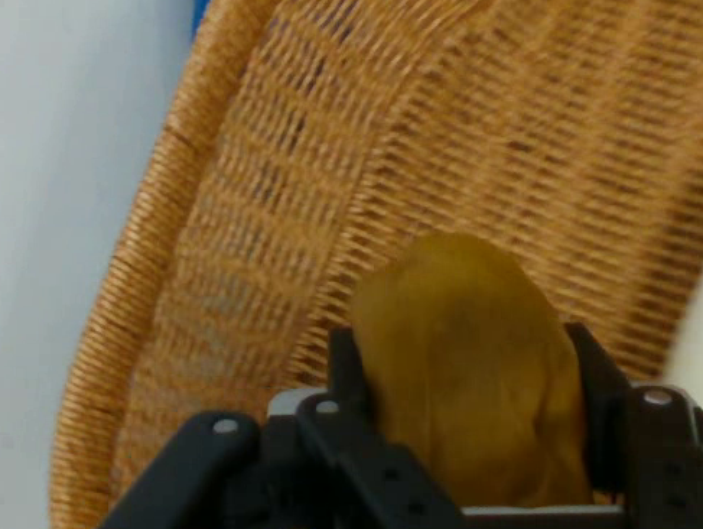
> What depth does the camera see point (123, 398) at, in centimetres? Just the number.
29.5
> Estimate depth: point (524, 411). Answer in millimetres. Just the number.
154
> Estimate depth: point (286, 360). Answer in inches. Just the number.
12.9
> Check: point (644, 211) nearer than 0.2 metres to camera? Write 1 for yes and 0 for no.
0
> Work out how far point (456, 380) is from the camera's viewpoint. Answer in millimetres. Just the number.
158
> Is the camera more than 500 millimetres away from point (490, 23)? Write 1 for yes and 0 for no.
0
